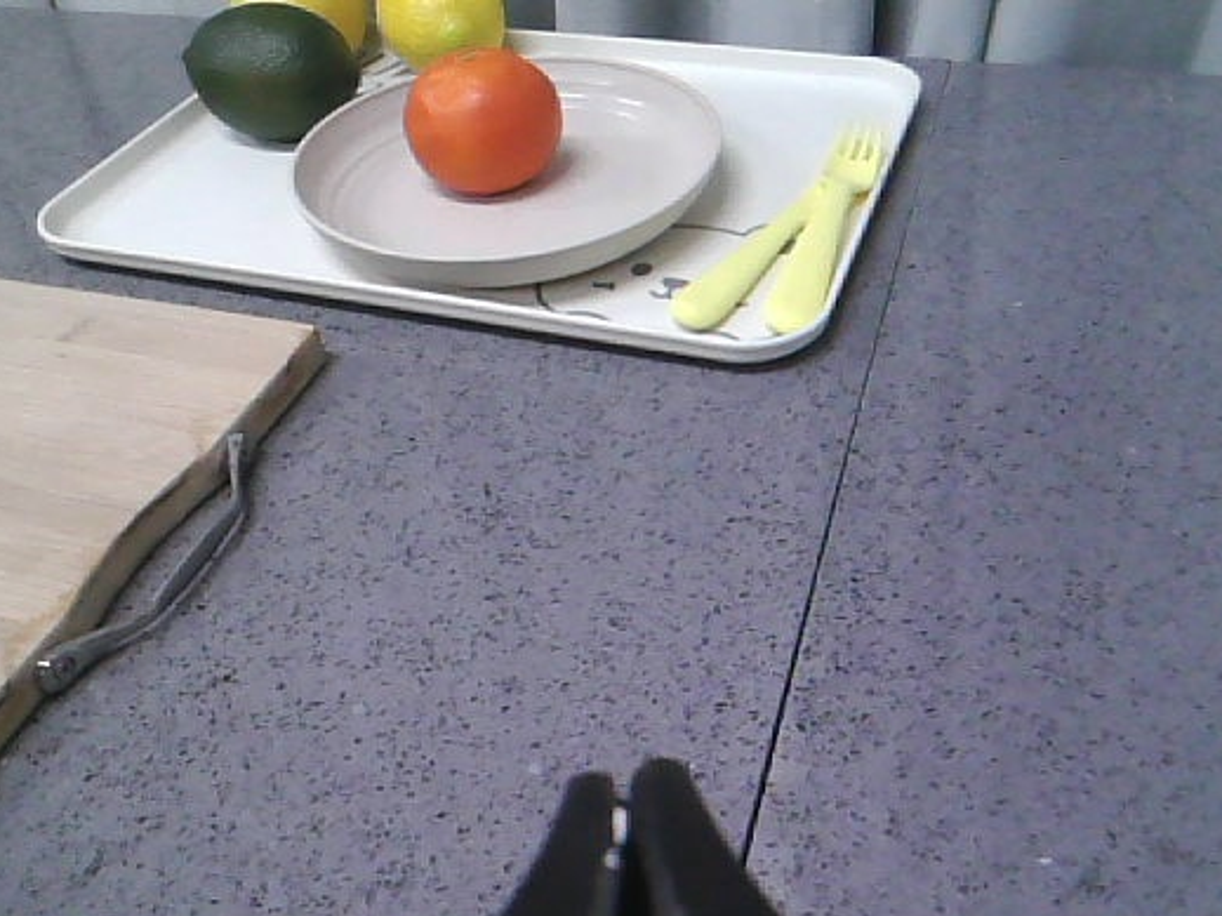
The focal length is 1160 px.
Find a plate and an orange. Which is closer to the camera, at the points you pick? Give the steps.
Plate: pixel (639, 151), depth ≈ 57.9 cm
Orange: pixel (481, 118), depth ≈ 51.0 cm
Depths: 51.0 < 57.9
Closer: orange
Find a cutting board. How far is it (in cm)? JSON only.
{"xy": [52, 422], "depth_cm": 42.9}
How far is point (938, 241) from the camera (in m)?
0.509
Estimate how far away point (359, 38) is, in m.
0.656
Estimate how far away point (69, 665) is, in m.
0.354
